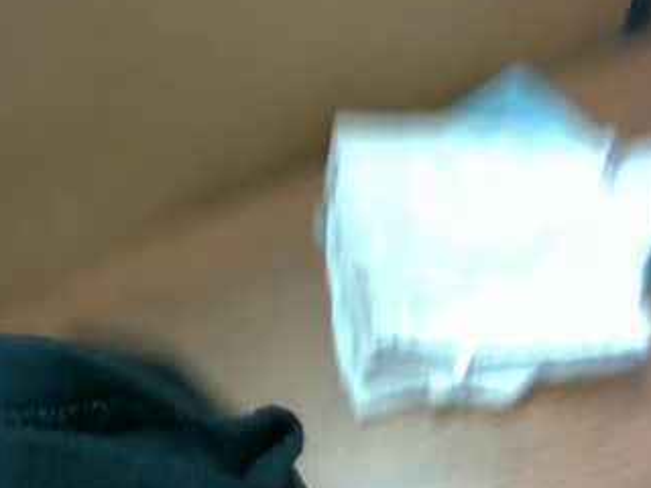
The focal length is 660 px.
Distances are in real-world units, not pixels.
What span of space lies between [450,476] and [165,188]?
15.53 inches

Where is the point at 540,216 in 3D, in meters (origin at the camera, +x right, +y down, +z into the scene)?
(0.182, -0.024, 0.600)

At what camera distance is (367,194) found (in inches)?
24.30

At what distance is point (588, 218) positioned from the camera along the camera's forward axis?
587 mm

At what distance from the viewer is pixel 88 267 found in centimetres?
74.9

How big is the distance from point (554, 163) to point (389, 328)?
230 mm

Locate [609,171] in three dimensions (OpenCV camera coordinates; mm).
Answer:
(252, -65, 634)

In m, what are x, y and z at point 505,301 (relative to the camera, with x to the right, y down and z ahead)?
(0.144, 0.047, 0.563)

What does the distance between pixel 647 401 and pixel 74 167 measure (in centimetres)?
55.1

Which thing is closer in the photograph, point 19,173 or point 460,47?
point 19,173

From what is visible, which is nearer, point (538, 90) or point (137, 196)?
point (137, 196)

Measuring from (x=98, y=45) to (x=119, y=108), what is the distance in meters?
0.07

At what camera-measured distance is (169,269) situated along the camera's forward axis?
74.4 centimetres

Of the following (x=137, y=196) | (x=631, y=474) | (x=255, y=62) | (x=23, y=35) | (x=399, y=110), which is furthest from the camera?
(x=399, y=110)

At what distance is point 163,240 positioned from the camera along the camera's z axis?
764 millimetres

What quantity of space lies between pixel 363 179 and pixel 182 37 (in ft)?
0.68

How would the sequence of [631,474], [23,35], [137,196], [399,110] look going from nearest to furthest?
[23,35]
[631,474]
[137,196]
[399,110]

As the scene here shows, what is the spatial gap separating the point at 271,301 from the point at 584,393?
0.30m

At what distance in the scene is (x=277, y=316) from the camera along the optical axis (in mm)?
688

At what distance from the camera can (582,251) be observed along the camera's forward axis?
22.30 inches

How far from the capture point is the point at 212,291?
71.8 cm

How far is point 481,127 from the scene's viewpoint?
28.90 inches
